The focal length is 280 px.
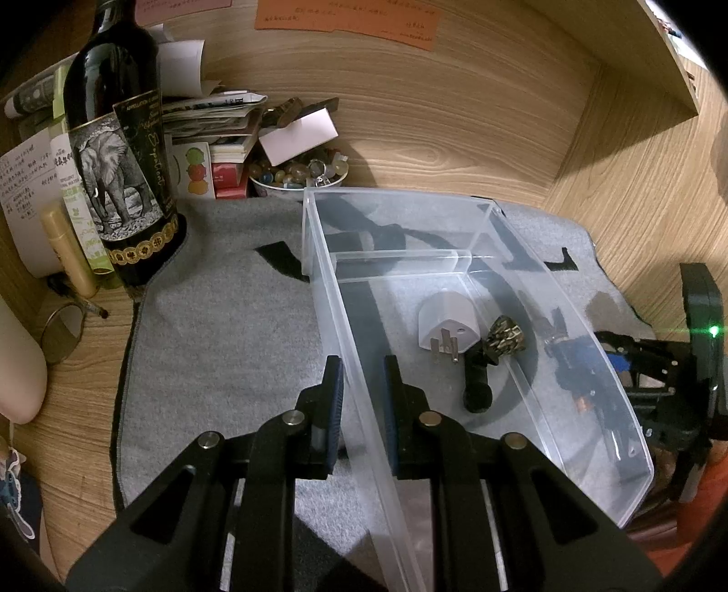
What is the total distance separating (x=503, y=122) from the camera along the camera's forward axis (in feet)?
1.06

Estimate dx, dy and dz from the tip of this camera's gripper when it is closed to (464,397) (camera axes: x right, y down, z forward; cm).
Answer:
(6.5, 3.2, 3.3)

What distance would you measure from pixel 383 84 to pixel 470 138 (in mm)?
154

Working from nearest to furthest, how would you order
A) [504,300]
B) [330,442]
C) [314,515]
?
[330,442], [314,515], [504,300]

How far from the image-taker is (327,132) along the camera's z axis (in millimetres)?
236

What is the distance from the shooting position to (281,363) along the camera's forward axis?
6.65 inches

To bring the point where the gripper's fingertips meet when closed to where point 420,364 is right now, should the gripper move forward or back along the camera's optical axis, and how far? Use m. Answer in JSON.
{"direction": "forward", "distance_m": 0.056}

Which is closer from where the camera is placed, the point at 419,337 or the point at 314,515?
the point at 314,515

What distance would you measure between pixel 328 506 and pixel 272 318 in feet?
0.42

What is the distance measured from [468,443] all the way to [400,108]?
1.172 ft

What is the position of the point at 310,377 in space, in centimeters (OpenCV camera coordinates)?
(-3.3, 5.2, 16.7)

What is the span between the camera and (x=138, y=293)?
6.30 inches

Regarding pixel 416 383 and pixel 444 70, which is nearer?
pixel 416 383

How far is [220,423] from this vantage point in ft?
0.44

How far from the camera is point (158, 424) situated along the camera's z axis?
0.12 m

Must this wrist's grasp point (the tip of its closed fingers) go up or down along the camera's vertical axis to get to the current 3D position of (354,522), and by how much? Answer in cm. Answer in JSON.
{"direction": "down", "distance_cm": 8.6}

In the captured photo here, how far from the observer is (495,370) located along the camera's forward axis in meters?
0.19

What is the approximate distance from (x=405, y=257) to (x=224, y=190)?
17.5 cm

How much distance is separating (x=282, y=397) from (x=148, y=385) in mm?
94

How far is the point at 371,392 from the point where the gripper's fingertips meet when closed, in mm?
45

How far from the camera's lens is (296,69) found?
22.9cm

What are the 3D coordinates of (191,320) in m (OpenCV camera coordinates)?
(-0.124, 0.018, 0.172)

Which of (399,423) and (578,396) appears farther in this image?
(578,396)

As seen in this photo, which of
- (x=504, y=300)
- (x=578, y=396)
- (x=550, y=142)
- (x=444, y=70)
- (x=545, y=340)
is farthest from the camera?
(x=550, y=142)

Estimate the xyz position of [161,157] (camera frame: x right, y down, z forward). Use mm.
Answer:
(-134, -91, 132)

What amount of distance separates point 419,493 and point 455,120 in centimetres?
41.1

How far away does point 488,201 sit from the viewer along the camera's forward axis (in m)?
0.21
